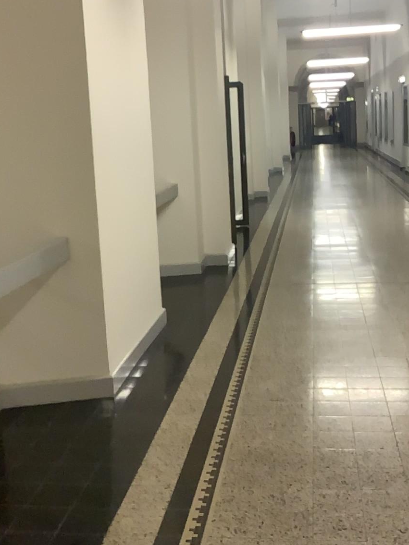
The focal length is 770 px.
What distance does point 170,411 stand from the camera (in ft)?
14.1

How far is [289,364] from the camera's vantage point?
4.92 m

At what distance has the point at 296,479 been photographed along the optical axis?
3446 millimetres

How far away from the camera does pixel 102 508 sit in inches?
130

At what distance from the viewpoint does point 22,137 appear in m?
4.30

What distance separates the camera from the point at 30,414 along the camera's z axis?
4.31 m

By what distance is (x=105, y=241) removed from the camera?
4.72m

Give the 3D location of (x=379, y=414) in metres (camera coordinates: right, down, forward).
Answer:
(0.91, 0.74, 4.09)

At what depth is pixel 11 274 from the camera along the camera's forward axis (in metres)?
3.68

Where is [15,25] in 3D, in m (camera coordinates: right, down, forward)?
(-1.05, -1.37, 4.18)

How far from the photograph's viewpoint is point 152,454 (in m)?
3.80
